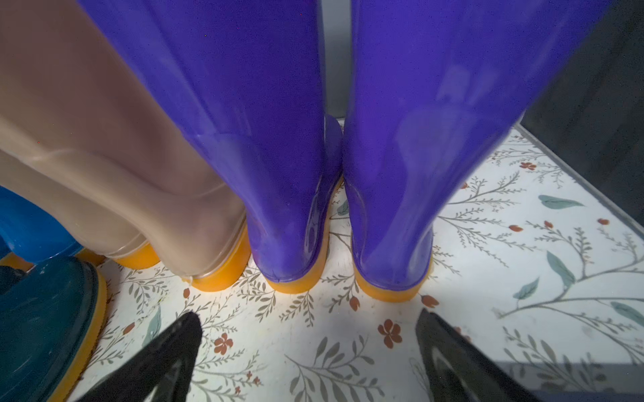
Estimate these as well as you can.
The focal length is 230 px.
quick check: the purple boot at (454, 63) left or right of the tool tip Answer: right
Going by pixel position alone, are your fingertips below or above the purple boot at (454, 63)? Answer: below
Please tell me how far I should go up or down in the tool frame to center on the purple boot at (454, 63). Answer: up by 9.1 cm
